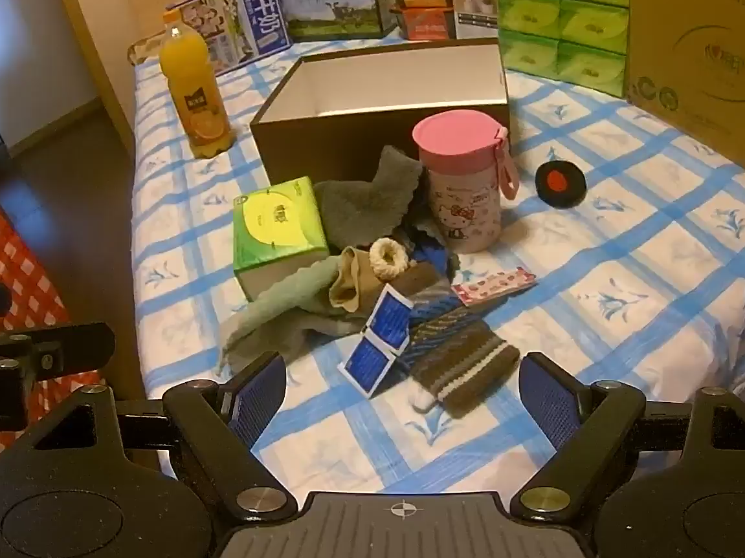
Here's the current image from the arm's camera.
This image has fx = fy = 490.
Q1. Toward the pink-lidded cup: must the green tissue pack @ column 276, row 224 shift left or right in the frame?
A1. right

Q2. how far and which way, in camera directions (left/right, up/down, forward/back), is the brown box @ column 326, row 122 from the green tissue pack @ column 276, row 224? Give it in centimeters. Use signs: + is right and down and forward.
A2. (+3.8, -13.4, +9.5)

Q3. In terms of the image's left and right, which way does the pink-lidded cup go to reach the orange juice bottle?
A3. left

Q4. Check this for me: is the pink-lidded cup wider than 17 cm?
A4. No

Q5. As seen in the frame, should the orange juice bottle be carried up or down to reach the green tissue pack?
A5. down

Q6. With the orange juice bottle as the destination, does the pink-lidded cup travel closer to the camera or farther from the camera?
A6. farther

